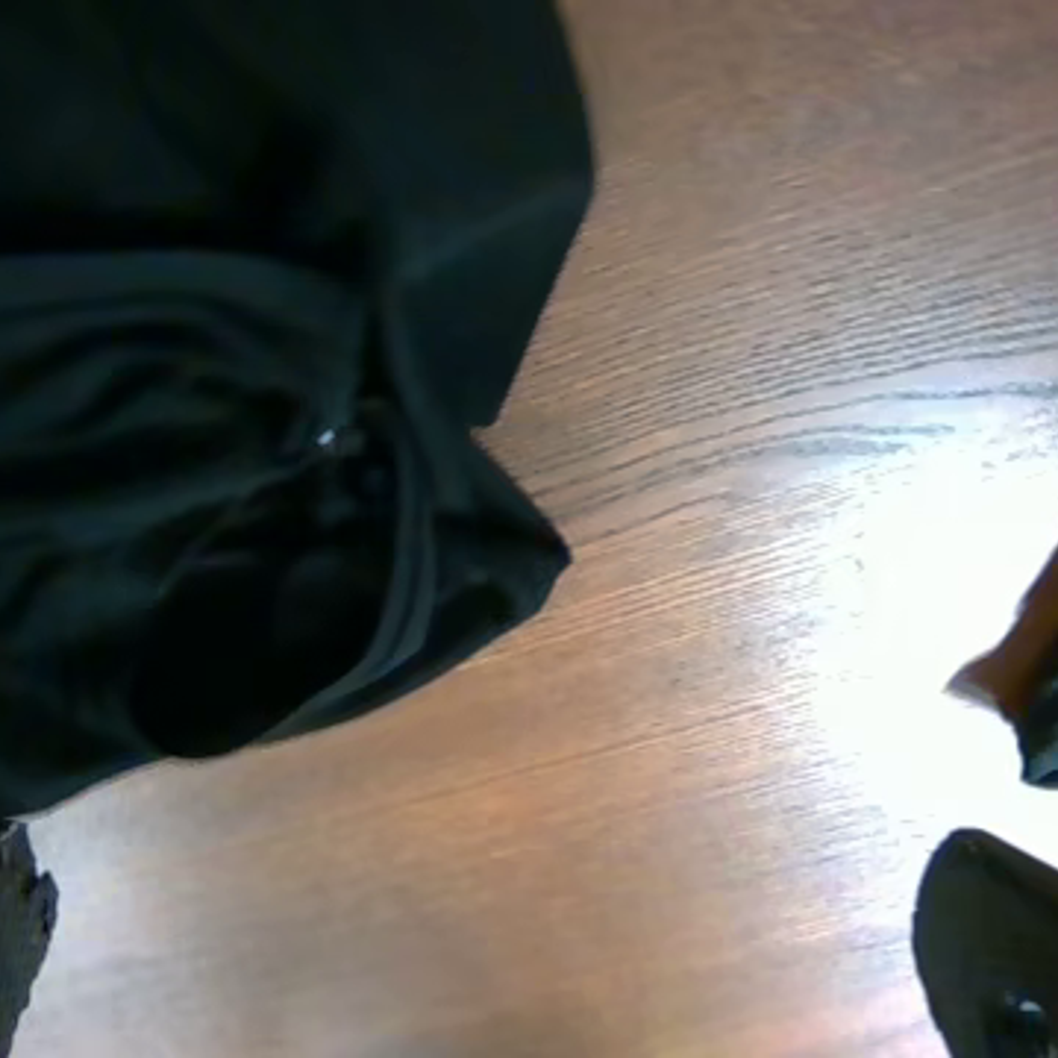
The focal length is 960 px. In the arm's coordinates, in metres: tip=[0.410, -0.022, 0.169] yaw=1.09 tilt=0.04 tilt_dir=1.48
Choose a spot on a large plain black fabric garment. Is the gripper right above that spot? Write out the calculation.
Large plain black fabric garment: at (48, 292)
Where the gripper would land: (461, 409)
Offset right in the picture ≈ -0.086 m
Offset up in the picture ≈ 0.036 m
Picture right, in the arm's axes = (cos(yaw), sin(yaw)) = (cos(1.09), sin(1.09)) = (0.462, 0.887)
Picture up, in the arm's axes = (-sin(yaw), cos(yaw)) = (-0.887, 0.462)
Move = offset right × picture right + offset up × picture up = -0.086 × (0.462, 0.887) + 0.036 × (-0.887, 0.462) = (-0.072, -0.060) m
Goal = tip + move = (0.410, -0.022) + (-0.072, -0.060) = (0.338, -0.082) m
Distance to move = √((-0.072)² + (-0.060)²) = 0.094 m
Lined up (within 0.02 m)? 0.094 ≥ 0.02, so no
